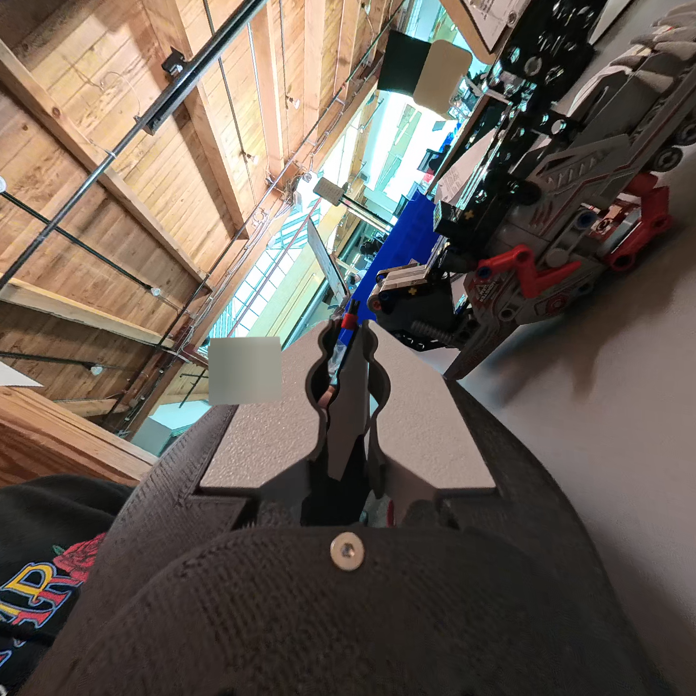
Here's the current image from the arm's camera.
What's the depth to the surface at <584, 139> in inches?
4.4 inches

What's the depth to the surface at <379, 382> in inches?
3.9 inches

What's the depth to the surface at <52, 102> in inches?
75.7 inches

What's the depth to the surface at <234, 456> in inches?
2.7 inches

